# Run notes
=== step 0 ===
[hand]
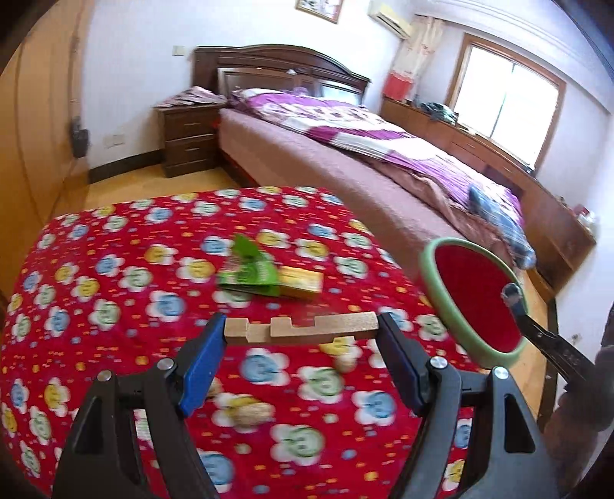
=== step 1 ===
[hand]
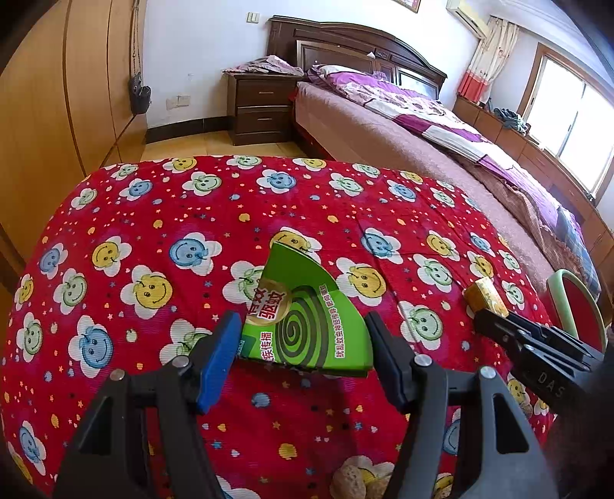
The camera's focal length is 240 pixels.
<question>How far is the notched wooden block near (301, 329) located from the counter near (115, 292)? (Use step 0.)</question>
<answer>8.7 inches</answer>
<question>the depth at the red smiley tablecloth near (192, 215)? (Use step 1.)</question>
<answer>6.9 inches</answer>
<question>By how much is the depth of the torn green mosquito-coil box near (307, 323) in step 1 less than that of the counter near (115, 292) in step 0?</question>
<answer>3.1 inches</answer>
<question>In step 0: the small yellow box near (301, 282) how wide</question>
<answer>1.2 inches</answer>
